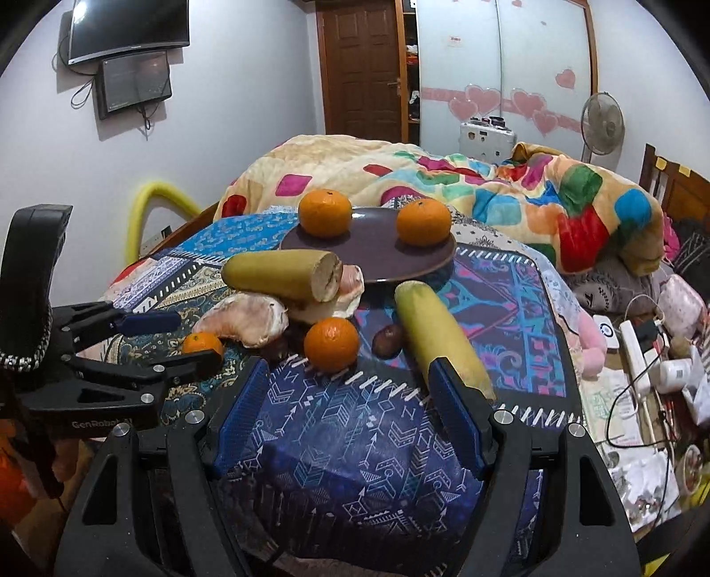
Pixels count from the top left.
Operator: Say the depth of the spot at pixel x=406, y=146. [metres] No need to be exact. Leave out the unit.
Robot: 0.97
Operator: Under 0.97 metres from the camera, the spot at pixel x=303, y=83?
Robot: nope
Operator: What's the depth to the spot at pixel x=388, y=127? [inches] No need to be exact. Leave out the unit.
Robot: 90
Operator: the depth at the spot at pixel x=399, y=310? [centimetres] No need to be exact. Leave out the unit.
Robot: 21
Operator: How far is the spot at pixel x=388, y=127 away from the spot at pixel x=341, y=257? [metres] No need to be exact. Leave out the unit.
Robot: 2.58
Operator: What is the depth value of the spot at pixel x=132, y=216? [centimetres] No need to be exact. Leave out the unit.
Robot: 96
